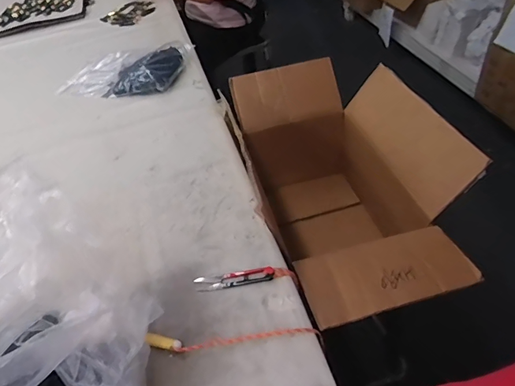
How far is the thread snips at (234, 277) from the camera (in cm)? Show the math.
Edges: (197, 285), (274, 273)
True span ≈ 10.4 cm
Span in pixels = sqrt((274 - 197)^2 + (285 - 273)^2) = 78 px
Focal length ≈ 410 px
Depth = focal length * true span / span in pixels = 410 * 10.4 / 78 = 54.7 cm
